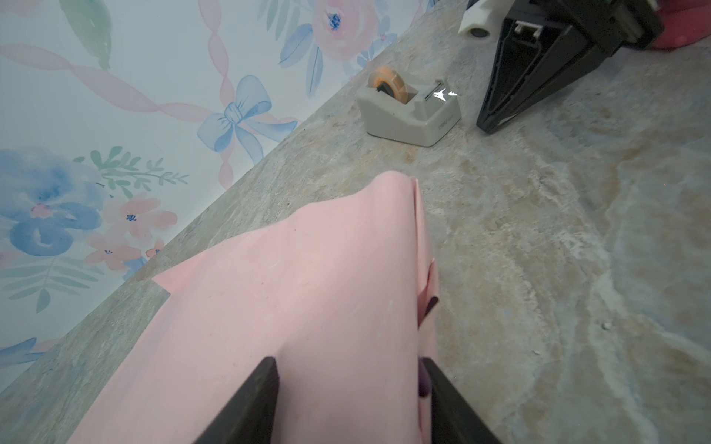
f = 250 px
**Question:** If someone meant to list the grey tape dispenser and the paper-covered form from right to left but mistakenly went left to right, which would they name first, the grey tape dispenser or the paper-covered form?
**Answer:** The paper-covered form

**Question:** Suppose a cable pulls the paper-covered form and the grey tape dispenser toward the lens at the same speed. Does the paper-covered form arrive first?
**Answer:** Yes

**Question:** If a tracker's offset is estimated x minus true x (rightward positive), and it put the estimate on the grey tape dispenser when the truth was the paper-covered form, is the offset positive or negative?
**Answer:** Positive

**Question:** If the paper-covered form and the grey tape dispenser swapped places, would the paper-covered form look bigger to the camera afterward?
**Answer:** No

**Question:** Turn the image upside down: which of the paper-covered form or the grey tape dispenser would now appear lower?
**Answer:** The grey tape dispenser

